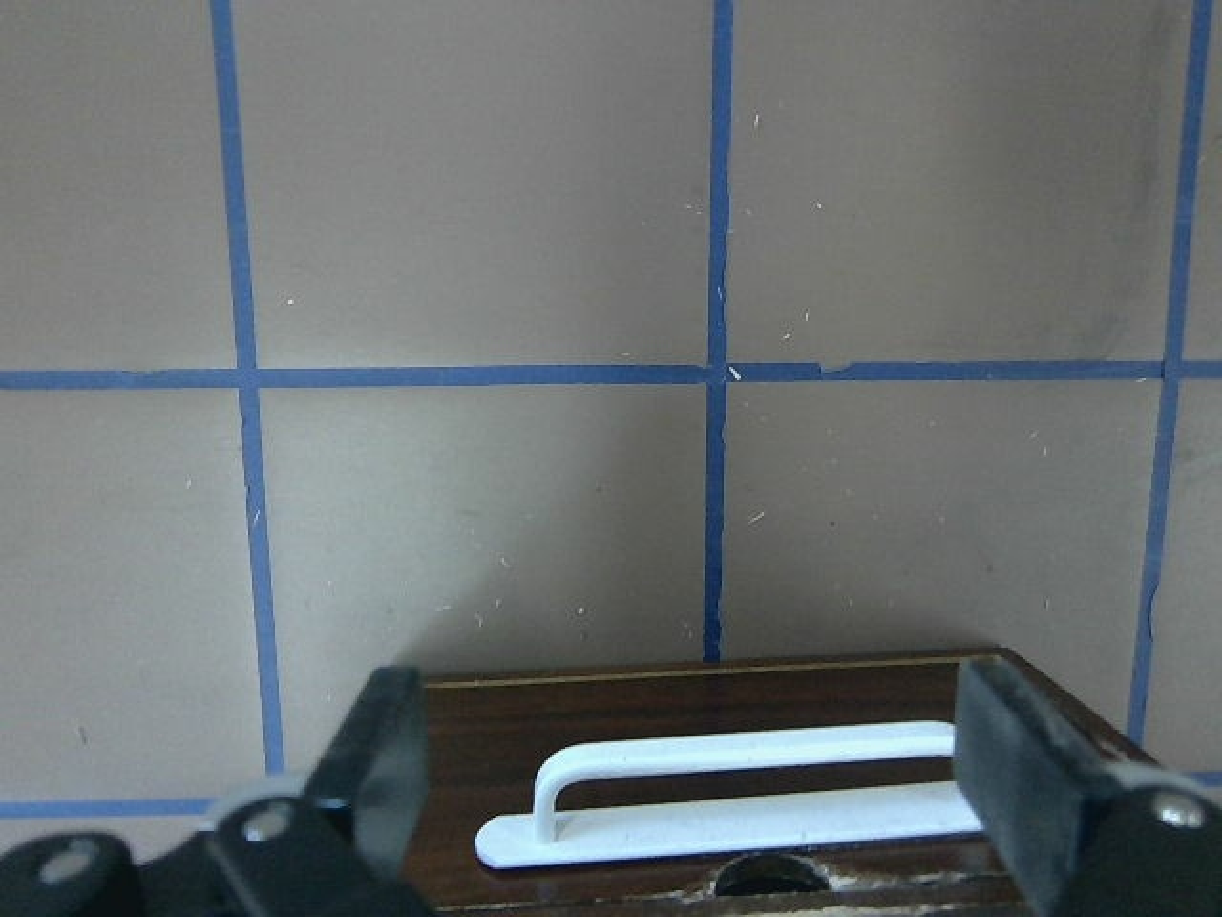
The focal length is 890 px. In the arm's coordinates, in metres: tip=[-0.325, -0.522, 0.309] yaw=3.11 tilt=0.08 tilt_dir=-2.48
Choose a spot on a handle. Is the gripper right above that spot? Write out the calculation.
Handle: at (745, 795)
Spot straight below the gripper: (626, 437)
Offset right in the picture ~ 0.043 m
Offset up in the picture ~ -0.134 m
Picture right, in the arm's axes = (cos(yaw), sin(yaw)) = (cos(3.11), sin(3.11)) = (-1.000, 0.032)
Picture up, in the arm's axes = (-sin(yaw), cos(yaw)) = (-0.032, -1.000)
Move = offset right * picture right + offset up * picture up = 0.043 * (-1.000, 0.032) + (-0.134) * (-0.032, -1.000) = (-0.039, 0.135) m
Target = tip + move = (-0.325, -0.522) + (-0.039, 0.135) = (-0.364, -0.387) m
Length of the move = sqrt((-0.039)**2 + 0.135**2) = 0.141 m
Lined up (within 0.02 m)? 0.141 >= 0.02, so no
